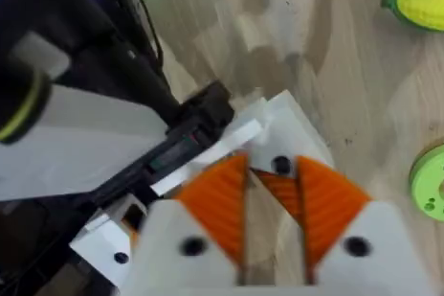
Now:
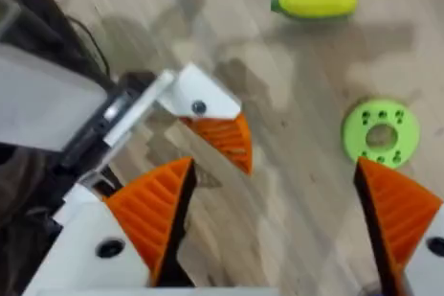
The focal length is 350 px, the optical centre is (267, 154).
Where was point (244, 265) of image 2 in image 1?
[258, 267]
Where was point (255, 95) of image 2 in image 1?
[323, 100]
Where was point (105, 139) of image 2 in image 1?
[153, 186]
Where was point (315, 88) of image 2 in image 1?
[399, 111]
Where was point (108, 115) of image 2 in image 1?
[163, 159]
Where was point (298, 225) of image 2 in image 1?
hidden
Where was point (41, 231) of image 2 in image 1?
hidden
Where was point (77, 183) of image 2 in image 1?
[105, 213]
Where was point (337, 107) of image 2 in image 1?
[417, 138]
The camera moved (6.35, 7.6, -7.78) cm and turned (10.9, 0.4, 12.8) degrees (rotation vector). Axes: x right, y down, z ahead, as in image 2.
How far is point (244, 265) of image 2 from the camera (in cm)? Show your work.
Same point in image 1: (258, 267)
Lens distortion: small
With the camera's turn undone = (258, 267) rotated by (-10.9, -0.4, -12.8) degrees = (290, 345)
Disparity in y = 345 - 265 = 80 px
Pixels from centre = 345 - 154 = 191 px
Depth = (focal length * move down - pixels from centre * move ahead) / disparity = (350 * 7.6 - 191 * (-7.78)) / 80 = (2660 - (-1485.98)) / 80 = 4145.98 / 80 = 51.8 cm
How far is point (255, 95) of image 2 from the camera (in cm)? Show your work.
Same point in image 1: (323, 100)
Lens distortion: small
With the camera's turn undone = (323, 100) rotated by (-10.9, -0.4, -12.8) degrees = (314, 156)
Disparity in y = 156 - 95 = 61 px
Pixels from centre = 156 - 154 = 2 px
Depth = (focal length * move down - pixels from centre * move ahead) / disparity = (350 * 7.6 - 2 * (-7.78)) / 61 = (2660 - (-15.56)) / 61 = 2675.56 / 61 = 43.9 cm
